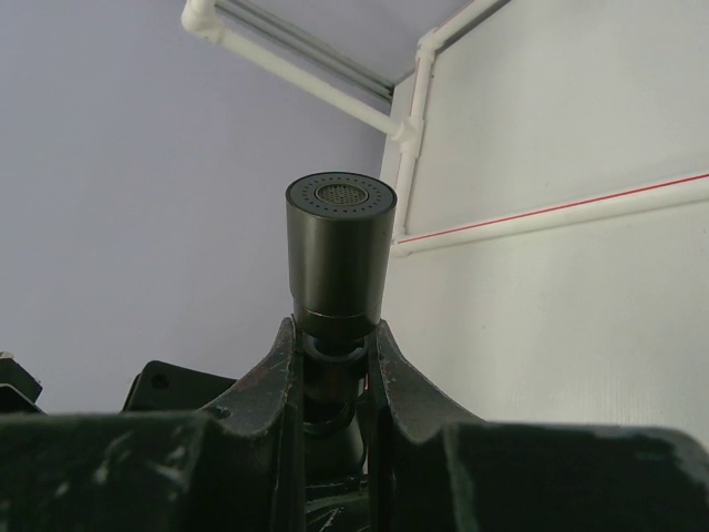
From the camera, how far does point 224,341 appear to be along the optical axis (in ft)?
2.35

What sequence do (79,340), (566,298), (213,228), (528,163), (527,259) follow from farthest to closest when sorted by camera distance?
(213,228) > (79,340) > (528,163) > (527,259) > (566,298)

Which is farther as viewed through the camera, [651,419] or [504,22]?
[504,22]

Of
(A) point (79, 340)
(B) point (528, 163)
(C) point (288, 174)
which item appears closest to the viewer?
(B) point (528, 163)

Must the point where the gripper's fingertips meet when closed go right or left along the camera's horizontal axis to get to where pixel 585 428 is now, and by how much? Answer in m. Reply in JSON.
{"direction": "right", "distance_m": 0.022}

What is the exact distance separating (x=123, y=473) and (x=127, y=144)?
74.7 cm

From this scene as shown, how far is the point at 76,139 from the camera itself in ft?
2.07

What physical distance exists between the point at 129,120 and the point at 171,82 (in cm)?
9.7

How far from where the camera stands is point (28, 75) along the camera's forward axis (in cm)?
60.8

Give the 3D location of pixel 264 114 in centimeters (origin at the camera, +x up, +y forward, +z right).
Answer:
(28.2, 78.7, -16.4)

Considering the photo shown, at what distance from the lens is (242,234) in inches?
29.42

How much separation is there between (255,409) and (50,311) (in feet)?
2.17

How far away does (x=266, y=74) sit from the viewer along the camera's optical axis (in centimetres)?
79.5

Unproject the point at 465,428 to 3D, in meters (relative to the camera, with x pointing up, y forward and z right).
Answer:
(-0.012, 0.034, 0.009)

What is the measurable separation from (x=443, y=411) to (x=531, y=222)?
44.1 cm

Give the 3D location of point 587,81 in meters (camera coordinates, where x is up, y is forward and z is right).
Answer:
(0.210, 0.479, 0.260)

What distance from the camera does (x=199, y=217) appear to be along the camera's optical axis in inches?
28.10

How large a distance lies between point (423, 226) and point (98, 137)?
50.9cm

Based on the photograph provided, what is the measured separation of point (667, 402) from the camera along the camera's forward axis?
0.33 m

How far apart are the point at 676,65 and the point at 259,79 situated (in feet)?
2.07

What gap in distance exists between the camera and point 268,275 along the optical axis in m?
0.77

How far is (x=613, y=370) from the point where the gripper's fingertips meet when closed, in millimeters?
328

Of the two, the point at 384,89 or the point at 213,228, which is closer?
the point at 213,228

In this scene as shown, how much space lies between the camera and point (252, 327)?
0.74 meters

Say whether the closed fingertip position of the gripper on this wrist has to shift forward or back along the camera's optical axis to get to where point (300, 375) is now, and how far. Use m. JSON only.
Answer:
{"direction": "back", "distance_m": 0.054}

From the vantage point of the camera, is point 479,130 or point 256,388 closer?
point 256,388

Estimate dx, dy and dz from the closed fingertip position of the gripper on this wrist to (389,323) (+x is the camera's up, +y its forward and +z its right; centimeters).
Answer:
(-6.2, 52.4, 5.8)
